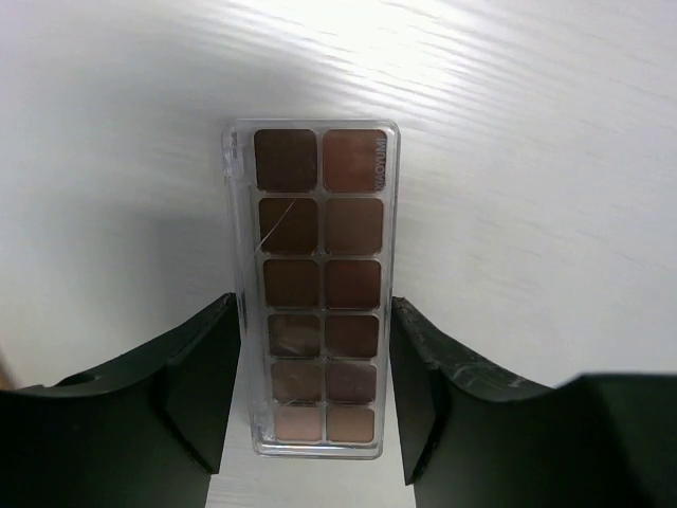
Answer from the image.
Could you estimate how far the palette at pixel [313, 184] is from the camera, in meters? about 0.128 meters
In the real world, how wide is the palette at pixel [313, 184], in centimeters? about 5.2 centimeters
